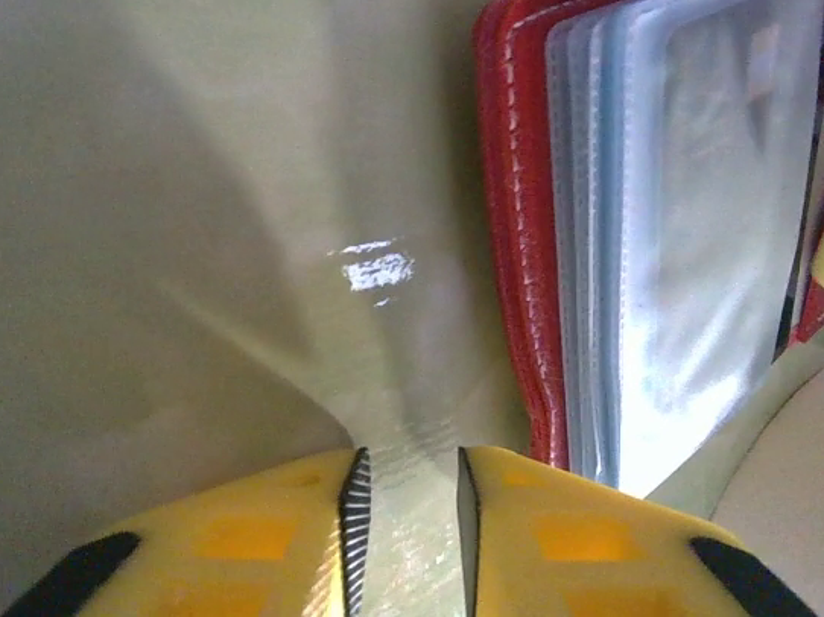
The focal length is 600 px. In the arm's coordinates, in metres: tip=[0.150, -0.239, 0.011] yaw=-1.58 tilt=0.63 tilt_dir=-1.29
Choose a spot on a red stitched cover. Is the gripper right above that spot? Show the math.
Red stitched cover: pixel (514, 25)
Where the gripper would land: (406, 434)
Gap right in the picture ~ 0.004 m
Gap up in the picture ~ 0.062 m
Picture right, in the arm's axes = (cos(yaw), sin(yaw)) = (cos(-1.58), sin(-1.58)) = (-0.009, -1.000)
Picture up, in the arm's axes = (-sin(yaw), cos(yaw)) = (1.000, -0.009)
Move = gap right * picture right + gap up * picture up = 0.004 * (-0.009, -1.000) + 0.062 * (1.000, -0.009) = (0.062, -0.005) m
New position = tip + move = (0.150, -0.239) + (0.062, -0.005) = (0.212, -0.244) m
Distance to move = sqrt(0.062**2 + (-0.005)**2) = 0.062 m
Lined up (within 0.02 m)? 0.062 >= 0.02, so no
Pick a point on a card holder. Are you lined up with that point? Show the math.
Card holder: pixel (551, 210)
Where the gripper would land: (406, 434)
Gap right in the picture ~ 0.014 m
Gap up in the picture ~ 0.039 m
Picture right, in the arm's axes = (cos(yaw), sin(yaw)) = (cos(-1.58), sin(-1.58)) = (-0.009, -1.000)
Picture up, in the arm's axes = (-sin(yaw), cos(yaw)) = (1.000, -0.009)
Move = gap right * picture right + gap up * picture up = 0.014 * (-0.009, -1.000) + 0.039 * (1.000, -0.009) = (0.039, -0.014) m
New position = tip + move = (0.150, -0.239) + (0.039, -0.014) = (0.189, -0.253) m
Distance to move = sqrt(0.039**2 + (-0.014)**2) = 0.041 m
Lined up (within 0.02 m)? 0.041 >= 0.02, so no
